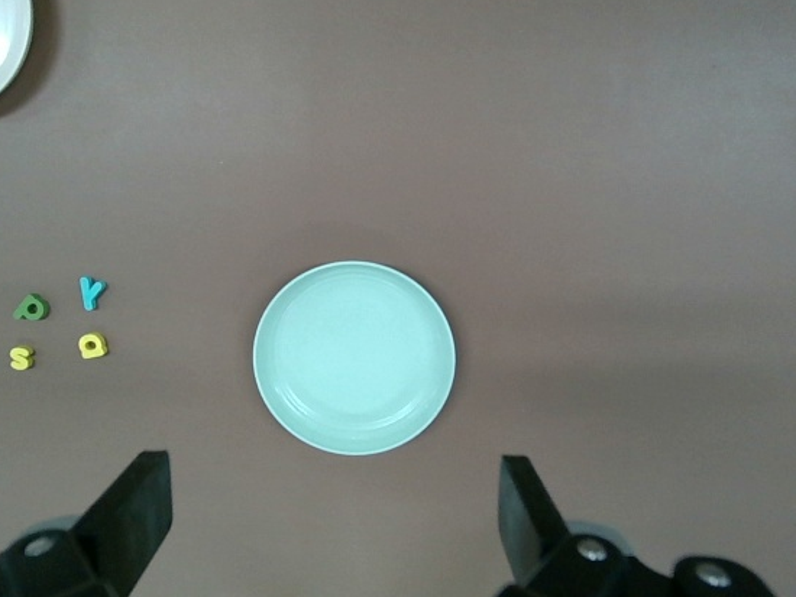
- If the gripper moves 800 millimetres in the direction it points, is it still short of the green plate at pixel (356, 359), or not? (yes/no)
= No
